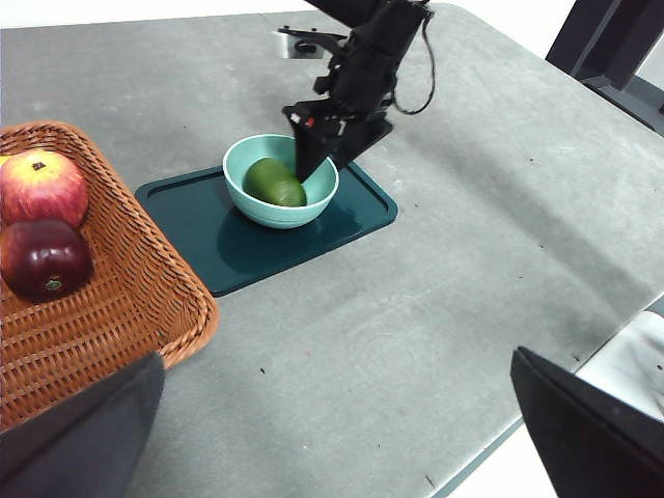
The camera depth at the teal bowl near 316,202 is 47.8 centimetres.
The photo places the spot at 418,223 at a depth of 57.5 centimetres.
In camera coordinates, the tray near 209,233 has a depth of 48.4 centimetres.
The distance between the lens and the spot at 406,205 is 59.3 centimetres.
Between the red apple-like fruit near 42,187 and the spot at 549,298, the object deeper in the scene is the spot at 549,298.
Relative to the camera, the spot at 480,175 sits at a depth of 67.7 centimetres.
